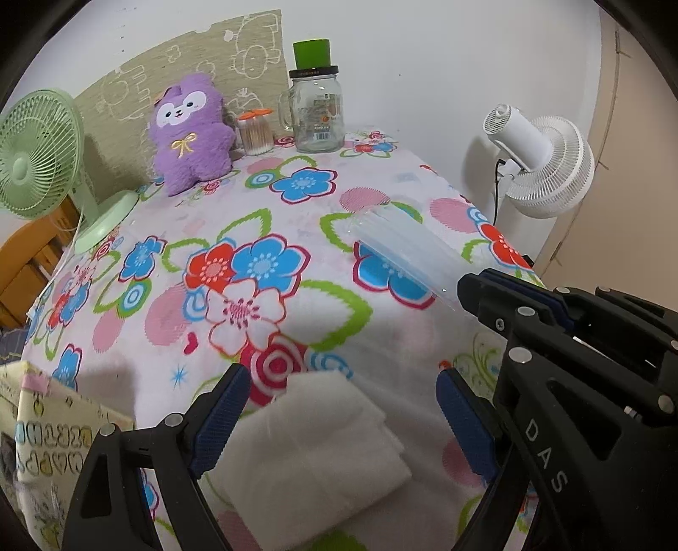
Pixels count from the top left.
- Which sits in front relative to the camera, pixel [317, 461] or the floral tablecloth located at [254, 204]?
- Pixel [317, 461].
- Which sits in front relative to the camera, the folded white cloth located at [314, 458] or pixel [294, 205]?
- The folded white cloth located at [314, 458].
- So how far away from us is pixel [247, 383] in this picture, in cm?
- Approx. 10.9 centimeters.
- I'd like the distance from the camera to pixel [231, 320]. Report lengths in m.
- Approx. 0.178 meters.
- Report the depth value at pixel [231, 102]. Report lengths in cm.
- Approx. 35.2 centimeters.
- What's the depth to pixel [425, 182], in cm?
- Approx. 28.8 centimeters.
